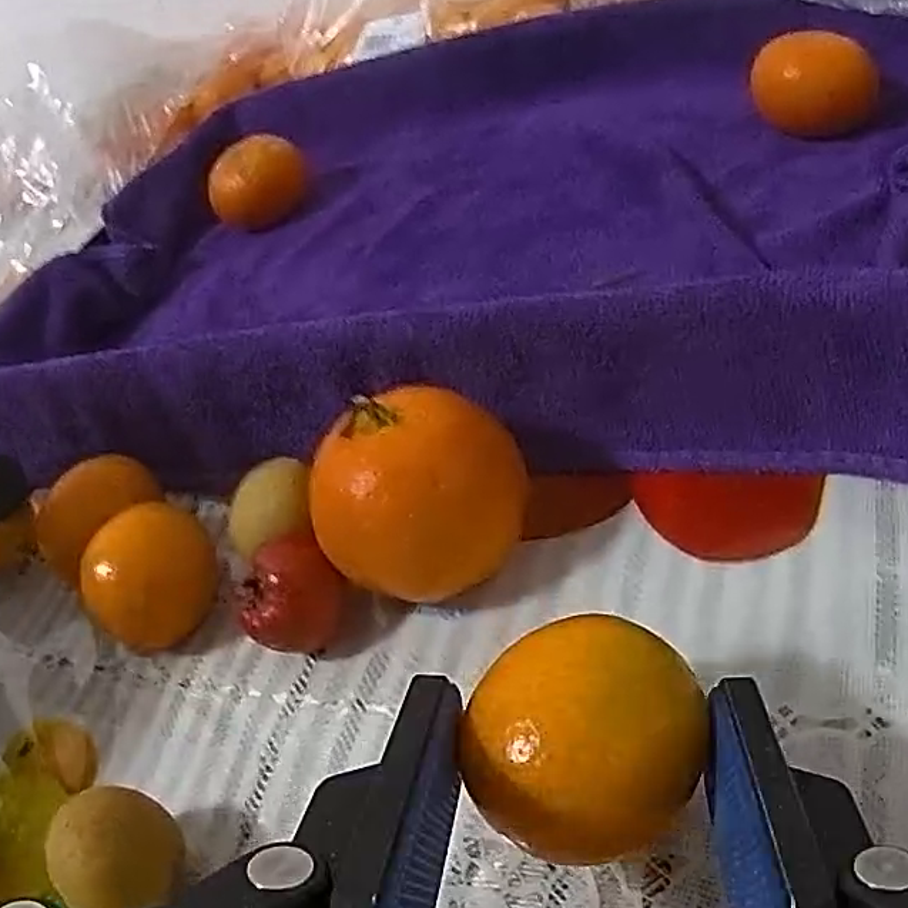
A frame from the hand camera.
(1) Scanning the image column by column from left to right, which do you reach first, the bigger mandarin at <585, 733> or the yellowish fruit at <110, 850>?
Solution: The yellowish fruit.
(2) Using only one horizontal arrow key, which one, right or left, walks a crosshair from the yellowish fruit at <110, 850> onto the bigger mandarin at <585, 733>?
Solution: Right.
